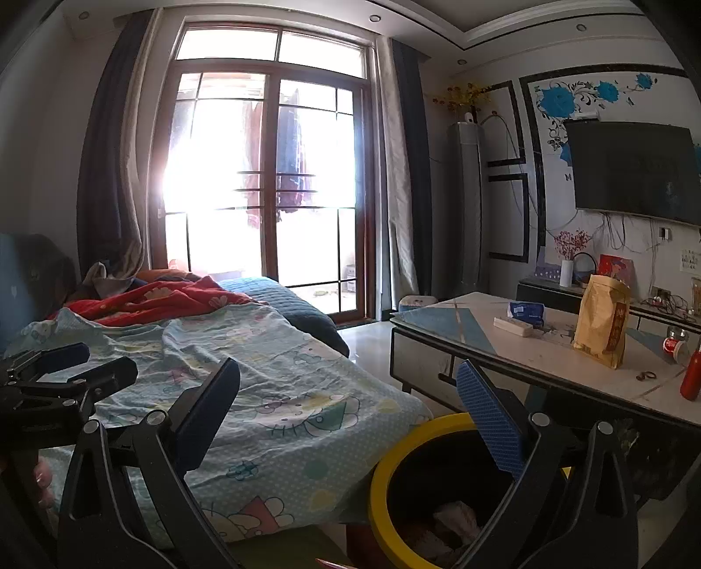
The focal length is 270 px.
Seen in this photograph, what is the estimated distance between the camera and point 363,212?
220.9 centimetres

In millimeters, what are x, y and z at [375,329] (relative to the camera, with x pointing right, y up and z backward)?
(220, -346, -2182)

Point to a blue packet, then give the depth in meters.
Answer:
(525,310), 0.898 meters

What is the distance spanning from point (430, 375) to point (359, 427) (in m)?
0.748

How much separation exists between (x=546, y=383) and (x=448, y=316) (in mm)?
548

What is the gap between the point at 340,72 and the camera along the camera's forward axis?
1820 mm

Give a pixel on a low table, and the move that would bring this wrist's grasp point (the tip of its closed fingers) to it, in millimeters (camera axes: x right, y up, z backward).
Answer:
(442, 323), offset (357, -101, -849)

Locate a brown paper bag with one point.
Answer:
(601,323)

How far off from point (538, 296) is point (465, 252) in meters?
0.819

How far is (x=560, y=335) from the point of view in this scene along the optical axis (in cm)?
74.9

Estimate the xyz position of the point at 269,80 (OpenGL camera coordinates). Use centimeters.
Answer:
(-63.1, 164.4, -159.2)

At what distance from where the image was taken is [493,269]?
2.321m

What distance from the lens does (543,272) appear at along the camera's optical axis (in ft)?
5.894

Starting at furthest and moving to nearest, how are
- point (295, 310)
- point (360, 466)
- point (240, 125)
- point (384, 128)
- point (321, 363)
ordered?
1. point (384, 128)
2. point (240, 125)
3. point (295, 310)
4. point (321, 363)
5. point (360, 466)

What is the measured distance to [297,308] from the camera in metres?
1.042

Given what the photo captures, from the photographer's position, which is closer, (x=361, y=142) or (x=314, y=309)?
(x=314, y=309)

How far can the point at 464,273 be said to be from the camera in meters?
2.262

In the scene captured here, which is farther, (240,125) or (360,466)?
(240,125)

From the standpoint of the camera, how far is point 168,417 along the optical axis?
6.0 cm

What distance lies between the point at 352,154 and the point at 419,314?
5.414 feet

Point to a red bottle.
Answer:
[692,376]
